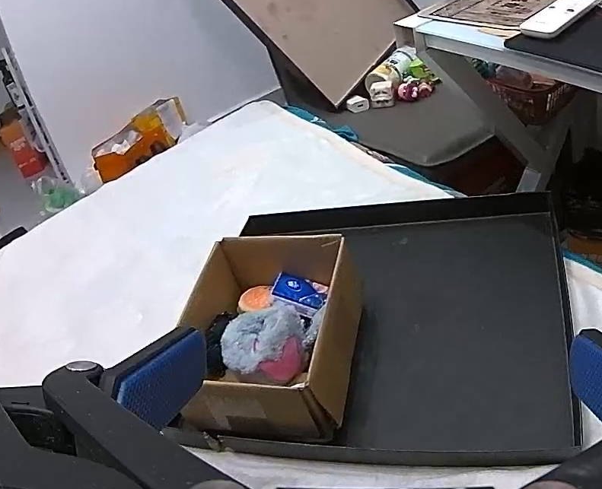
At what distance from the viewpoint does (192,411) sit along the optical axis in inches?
20.60

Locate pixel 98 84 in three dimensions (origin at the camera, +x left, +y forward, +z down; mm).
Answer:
(709, 1805, -529)

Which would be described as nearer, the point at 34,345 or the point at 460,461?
the point at 460,461

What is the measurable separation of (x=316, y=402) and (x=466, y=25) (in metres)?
0.48

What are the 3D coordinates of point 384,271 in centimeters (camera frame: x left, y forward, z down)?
(-10.0, 67.2, 3.3)

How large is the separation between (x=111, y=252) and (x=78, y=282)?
0.08 meters

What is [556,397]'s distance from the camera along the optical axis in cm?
47.8

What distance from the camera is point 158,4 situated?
5.889ft

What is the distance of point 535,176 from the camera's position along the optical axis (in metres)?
0.99

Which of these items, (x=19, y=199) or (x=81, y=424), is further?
(x=19, y=199)

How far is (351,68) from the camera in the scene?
3.678ft

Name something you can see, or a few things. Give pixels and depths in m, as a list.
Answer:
- box (272, 409): 0.482 m

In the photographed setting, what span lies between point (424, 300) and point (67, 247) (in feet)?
2.06

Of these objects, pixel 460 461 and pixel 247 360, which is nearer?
pixel 460 461

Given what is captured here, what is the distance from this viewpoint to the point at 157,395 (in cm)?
10.9

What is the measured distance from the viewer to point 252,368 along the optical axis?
0.53 metres

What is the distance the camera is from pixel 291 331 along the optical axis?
0.56m

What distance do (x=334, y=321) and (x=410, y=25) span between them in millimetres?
397
